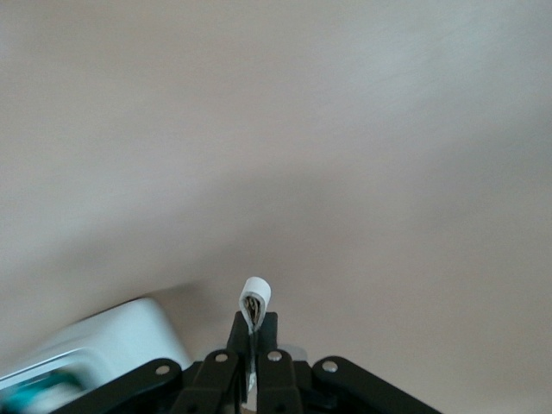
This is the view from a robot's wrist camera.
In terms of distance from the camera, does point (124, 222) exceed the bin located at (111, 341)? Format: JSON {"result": true}
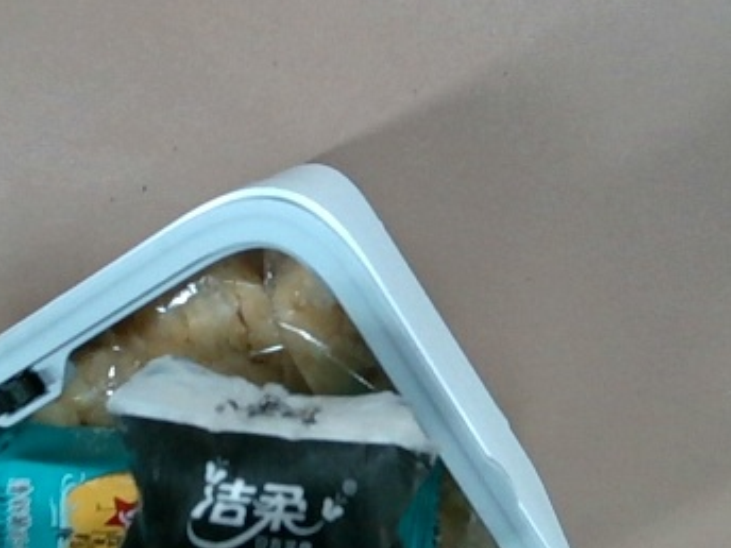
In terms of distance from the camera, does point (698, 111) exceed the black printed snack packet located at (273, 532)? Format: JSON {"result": true}
